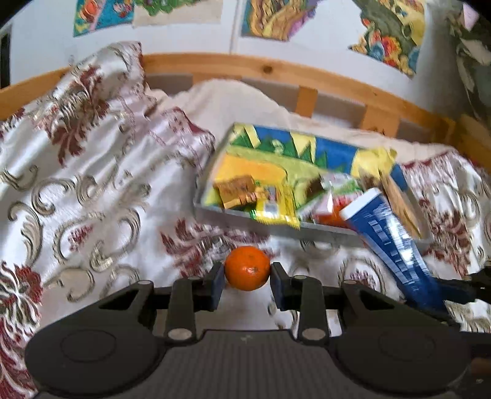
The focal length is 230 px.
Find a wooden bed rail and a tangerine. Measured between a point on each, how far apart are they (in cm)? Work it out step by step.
Wooden bed rail: pixel (386, 110), depth ≈ 47.9 cm
Tangerine: pixel (248, 266), depth ≈ 14.6 cm
Gap in the image plane ≈ 48.4 cm
Depth gap = 47.9 - 14.6 = 33.3 cm
Total distance = √(gap in the image plane² + depth gap²) = √(48.4² + 33.3²) = 58.7 cm
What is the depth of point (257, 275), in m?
0.14
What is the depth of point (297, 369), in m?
0.04
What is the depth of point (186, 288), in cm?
9.1
